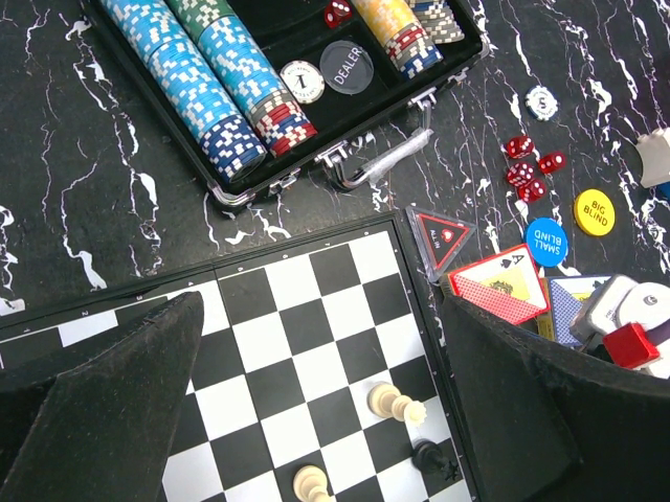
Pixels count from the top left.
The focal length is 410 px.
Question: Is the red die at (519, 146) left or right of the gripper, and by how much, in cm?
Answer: 19.1 centimetres right to line up with the red die at (519, 146).

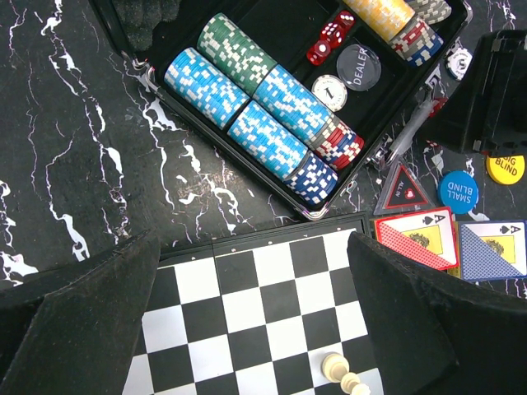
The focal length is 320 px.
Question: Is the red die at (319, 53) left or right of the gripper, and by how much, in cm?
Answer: 6.2 centimetres right to line up with the red die at (319, 53).

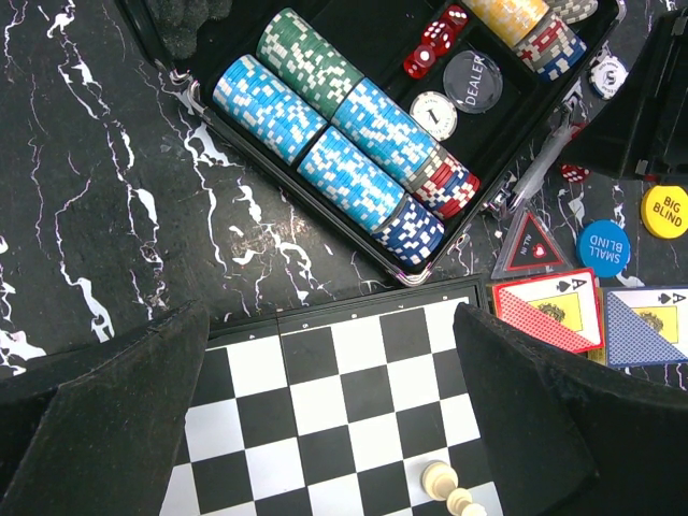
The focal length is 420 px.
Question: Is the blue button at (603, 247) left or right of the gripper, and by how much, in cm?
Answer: 23.2 centimetres right to line up with the blue button at (603, 247).

